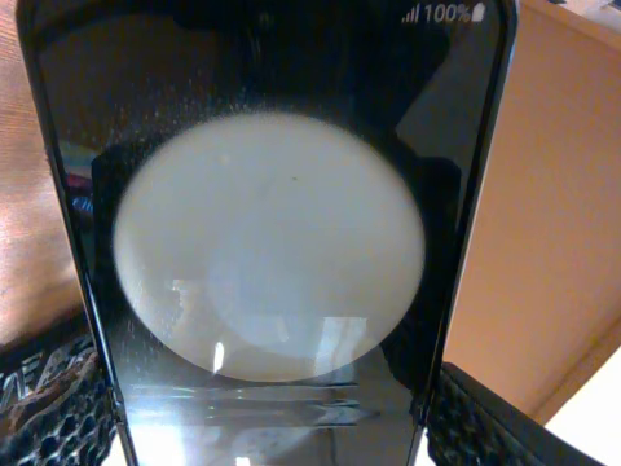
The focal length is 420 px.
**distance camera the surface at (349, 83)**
6.7 cm

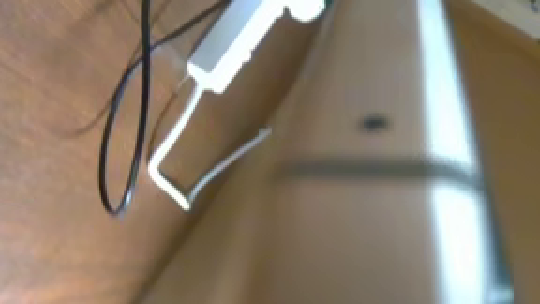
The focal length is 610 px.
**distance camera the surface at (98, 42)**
41.4 cm

